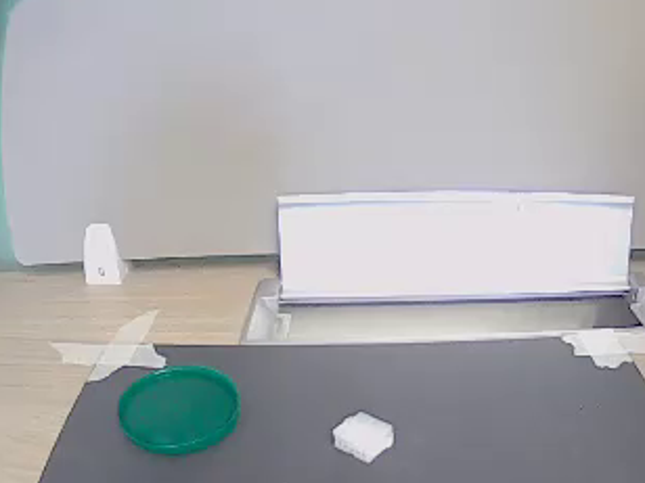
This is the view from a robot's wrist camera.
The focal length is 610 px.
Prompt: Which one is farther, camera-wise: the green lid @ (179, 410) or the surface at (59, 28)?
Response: The surface at (59, 28)

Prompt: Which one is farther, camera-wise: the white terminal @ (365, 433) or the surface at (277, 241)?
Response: The surface at (277, 241)

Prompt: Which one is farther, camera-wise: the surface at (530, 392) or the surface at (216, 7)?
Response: The surface at (216, 7)

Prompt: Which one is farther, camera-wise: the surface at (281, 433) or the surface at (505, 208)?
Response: The surface at (505, 208)

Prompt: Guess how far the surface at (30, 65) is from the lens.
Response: ~47.5 cm

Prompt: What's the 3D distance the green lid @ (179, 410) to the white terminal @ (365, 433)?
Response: ~12.2 cm

